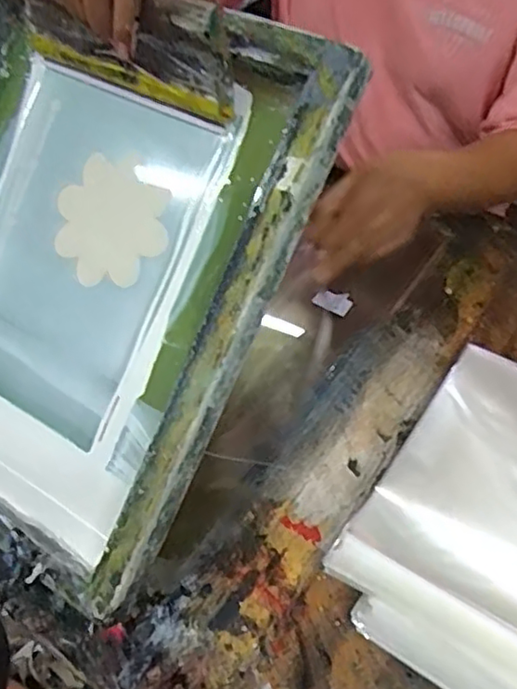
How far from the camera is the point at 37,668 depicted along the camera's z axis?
488 millimetres

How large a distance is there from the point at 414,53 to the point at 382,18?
0.061 meters

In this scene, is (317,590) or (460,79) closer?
(317,590)

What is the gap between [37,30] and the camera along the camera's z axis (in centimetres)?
54.5

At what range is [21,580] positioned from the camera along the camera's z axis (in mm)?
491

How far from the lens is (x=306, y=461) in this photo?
0.628 metres

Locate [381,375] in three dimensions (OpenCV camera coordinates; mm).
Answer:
(133, 36, 708)

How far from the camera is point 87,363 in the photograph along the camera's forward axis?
53.6cm

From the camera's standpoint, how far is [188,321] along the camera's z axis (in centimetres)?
50.3

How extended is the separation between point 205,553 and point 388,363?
30.1 cm

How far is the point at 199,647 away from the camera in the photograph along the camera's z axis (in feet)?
1.663

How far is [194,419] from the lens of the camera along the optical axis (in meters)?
0.455

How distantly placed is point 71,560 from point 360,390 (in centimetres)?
34.9

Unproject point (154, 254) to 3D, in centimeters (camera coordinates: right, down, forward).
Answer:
(-8.6, -7.3, 52.2)

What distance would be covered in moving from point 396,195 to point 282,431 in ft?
0.812

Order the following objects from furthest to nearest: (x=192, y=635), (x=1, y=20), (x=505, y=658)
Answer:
(x=1, y=20)
(x=192, y=635)
(x=505, y=658)

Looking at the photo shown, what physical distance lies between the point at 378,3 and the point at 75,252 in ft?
1.664

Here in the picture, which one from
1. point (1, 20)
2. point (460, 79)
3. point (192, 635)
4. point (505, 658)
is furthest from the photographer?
point (460, 79)

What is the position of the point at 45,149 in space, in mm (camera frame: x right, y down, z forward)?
(-193, -176, 571)

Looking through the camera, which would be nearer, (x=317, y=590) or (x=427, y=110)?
(x=317, y=590)

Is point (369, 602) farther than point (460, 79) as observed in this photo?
No

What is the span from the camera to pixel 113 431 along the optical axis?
0.521 metres

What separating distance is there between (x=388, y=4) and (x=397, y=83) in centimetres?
8.5
